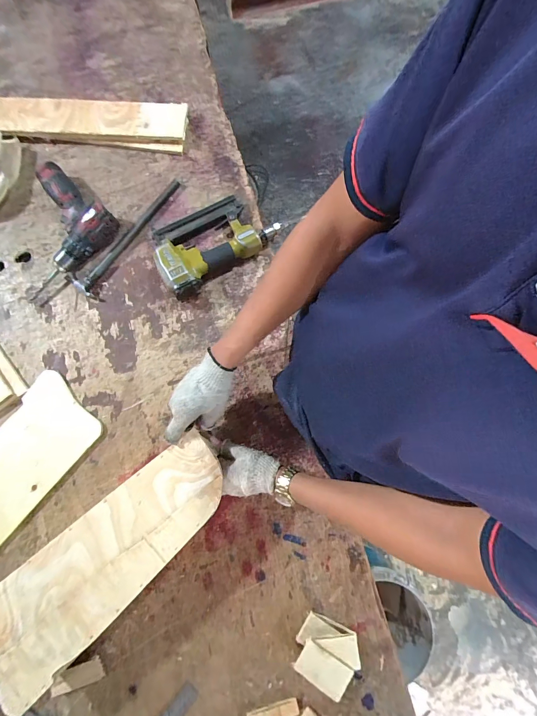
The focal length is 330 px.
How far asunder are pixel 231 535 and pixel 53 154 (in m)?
0.86

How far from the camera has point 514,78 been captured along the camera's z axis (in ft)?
0.51

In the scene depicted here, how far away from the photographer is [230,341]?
0.46m

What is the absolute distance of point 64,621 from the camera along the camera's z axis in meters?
0.46

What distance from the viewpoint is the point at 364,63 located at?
4.783ft

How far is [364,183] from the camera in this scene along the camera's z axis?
0.29 metres

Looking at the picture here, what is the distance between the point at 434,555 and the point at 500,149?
0.37 meters

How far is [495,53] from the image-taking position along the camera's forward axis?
0.16 m

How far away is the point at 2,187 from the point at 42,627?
2.536 ft

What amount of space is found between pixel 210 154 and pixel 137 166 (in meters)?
0.16

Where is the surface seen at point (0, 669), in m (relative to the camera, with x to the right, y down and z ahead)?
(-0.370, 0.431, 0.450)

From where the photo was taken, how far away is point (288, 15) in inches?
59.01

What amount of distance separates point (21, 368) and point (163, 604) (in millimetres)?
495

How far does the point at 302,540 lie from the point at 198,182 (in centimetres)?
72.5

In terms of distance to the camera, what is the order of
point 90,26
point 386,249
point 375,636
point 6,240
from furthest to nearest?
point 90,26 → point 6,240 → point 375,636 → point 386,249

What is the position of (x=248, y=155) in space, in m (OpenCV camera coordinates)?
(-0.089, -0.923, 1.479)

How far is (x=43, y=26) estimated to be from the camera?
0.77 meters

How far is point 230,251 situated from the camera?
0.62 metres

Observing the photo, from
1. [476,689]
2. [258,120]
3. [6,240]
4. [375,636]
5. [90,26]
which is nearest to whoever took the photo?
[375,636]

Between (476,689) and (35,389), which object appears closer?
(35,389)

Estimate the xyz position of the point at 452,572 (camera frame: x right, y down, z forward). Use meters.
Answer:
(0.188, 0.220, 0.333)

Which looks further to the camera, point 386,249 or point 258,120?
point 258,120

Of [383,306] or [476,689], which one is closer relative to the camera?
[383,306]
